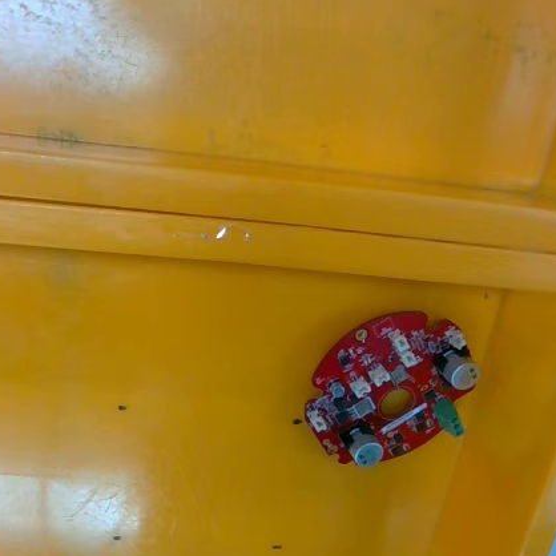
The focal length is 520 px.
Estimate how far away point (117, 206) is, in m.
0.180
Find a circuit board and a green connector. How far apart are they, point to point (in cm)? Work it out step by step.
Circuit board: pixel (359, 379), depth ≈ 26.5 cm
Green connector: pixel (446, 411), depth ≈ 27.9 cm
Offset across the image ≈ 5.3 cm
Depth offset = 27.9 - 26.5 = 1.4 cm
Distance = √(offset across the image² + depth offset²) = √(5.3² + 1.4²) = 5.5 cm
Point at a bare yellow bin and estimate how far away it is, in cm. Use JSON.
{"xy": [140, 222], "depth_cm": 18.1}
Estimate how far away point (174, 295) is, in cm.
25.6
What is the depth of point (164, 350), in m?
0.265
